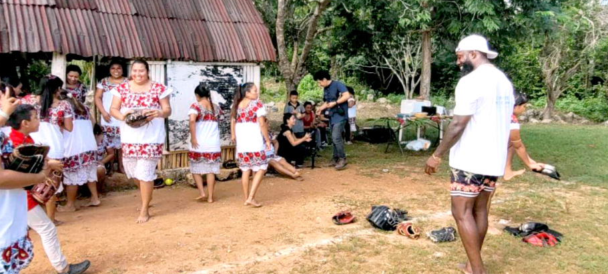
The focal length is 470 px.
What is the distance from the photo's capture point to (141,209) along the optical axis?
5339mm

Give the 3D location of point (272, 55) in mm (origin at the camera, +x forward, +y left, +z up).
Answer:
(7938, 541, 1400)

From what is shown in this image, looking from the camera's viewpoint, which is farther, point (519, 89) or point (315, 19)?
point (519, 89)

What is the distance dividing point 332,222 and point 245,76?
3471mm

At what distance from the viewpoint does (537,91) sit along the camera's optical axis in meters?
21.9

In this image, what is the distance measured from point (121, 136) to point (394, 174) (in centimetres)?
478

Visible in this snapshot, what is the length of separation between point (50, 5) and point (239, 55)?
9.25 feet

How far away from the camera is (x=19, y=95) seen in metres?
5.01

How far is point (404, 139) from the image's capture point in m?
12.5

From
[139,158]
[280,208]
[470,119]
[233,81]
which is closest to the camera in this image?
[470,119]

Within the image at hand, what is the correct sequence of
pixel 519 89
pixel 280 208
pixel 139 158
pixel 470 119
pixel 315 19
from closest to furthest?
1. pixel 470 119
2. pixel 139 158
3. pixel 280 208
4. pixel 315 19
5. pixel 519 89

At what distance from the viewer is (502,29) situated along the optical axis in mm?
8824

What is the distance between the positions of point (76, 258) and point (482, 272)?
3.46m

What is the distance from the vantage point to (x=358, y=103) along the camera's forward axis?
72.6 ft

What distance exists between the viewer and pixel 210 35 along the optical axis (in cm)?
753

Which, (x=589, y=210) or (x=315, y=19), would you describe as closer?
(x=589, y=210)

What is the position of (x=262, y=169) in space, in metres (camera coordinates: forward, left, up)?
(5.96, 0.53, -0.41)

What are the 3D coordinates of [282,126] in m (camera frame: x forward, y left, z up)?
(8.79, 0.41, 0.20)

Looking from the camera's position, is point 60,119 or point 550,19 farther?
point 550,19

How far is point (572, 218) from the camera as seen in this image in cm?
569

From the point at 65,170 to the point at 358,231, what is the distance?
350 centimetres

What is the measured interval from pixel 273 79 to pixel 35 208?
2147 centimetres

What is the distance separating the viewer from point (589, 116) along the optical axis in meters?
20.0
